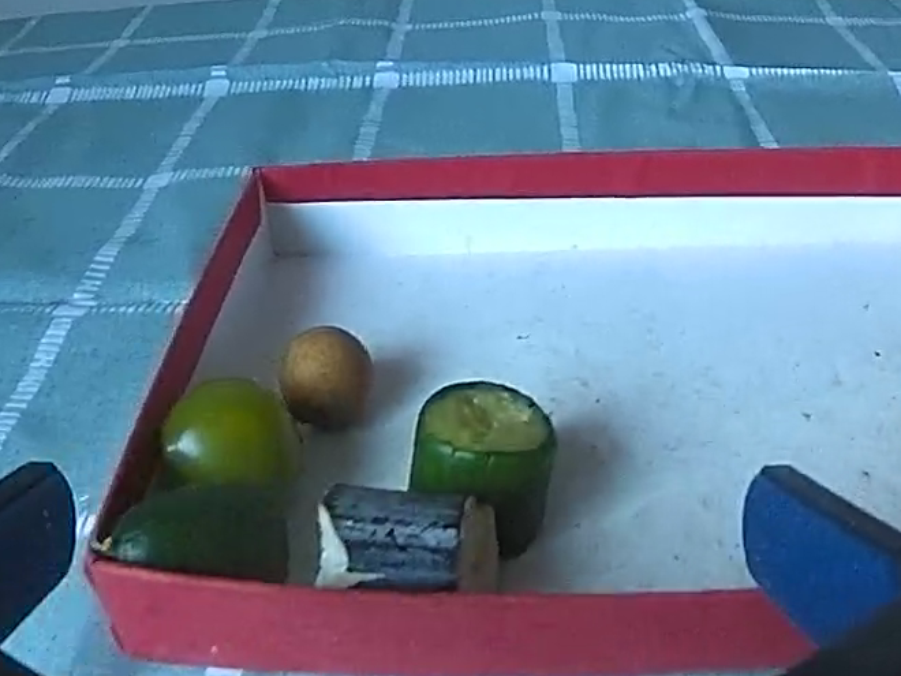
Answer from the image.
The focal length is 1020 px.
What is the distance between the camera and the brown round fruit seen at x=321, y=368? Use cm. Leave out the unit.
26.2

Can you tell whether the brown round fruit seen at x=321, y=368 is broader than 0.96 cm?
Yes.

